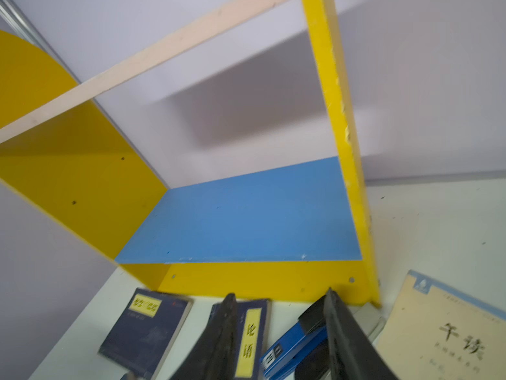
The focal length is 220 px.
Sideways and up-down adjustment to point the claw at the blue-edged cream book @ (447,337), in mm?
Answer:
It needs 216 mm to the right and 205 mm down.
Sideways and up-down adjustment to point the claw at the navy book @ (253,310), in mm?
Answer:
It needs 48 mm to the left and 286 mm down.
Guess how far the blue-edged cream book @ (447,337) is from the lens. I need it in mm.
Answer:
280 mm.
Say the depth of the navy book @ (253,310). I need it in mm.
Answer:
Roughly 398 mm.
